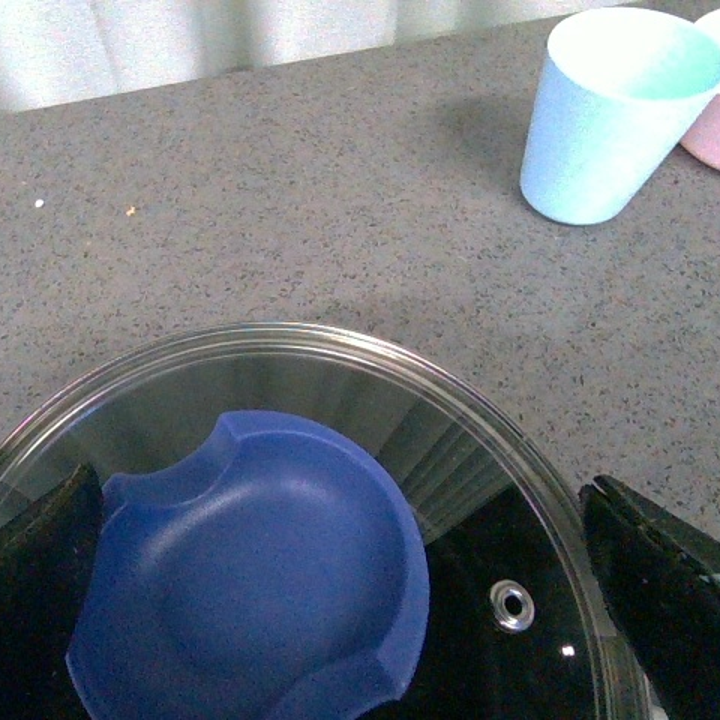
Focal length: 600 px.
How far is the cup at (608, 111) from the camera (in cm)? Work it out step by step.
Real size ≈ 6.9 cm
Edges: (545, 63), (665, 155)
Apparent size = √((665 - 545)² + (155 - 63)²) = 151 px
Depth = focal length × real size / apparent size = 600 × 6.9 / 151 = 27.4 cm
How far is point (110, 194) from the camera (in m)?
0.347
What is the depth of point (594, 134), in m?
0.266
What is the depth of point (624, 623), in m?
0.090
